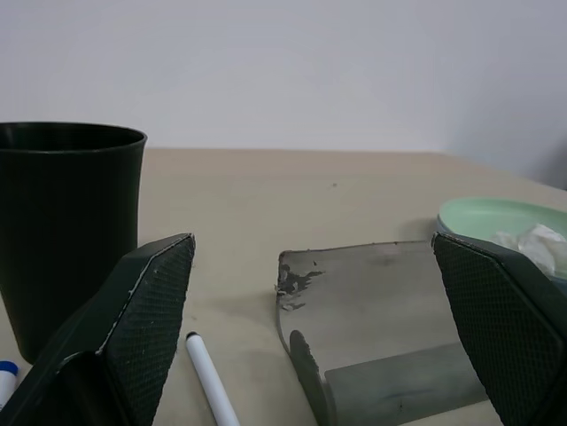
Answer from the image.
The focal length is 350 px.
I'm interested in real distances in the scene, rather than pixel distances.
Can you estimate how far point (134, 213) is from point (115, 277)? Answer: roughly 0.144 metres
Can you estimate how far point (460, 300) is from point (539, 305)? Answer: roughly 0.026 metres
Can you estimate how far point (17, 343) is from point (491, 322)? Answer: roughly 0.237 metres
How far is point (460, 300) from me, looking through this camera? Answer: roughly 0.087 metres
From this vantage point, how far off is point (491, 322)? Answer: roughly 0.073 metres
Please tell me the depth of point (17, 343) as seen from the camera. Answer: roughly 0.197 metres
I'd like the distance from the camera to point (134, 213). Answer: roughly 0.202 metres
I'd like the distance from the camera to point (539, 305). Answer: roughly 0.061 metres
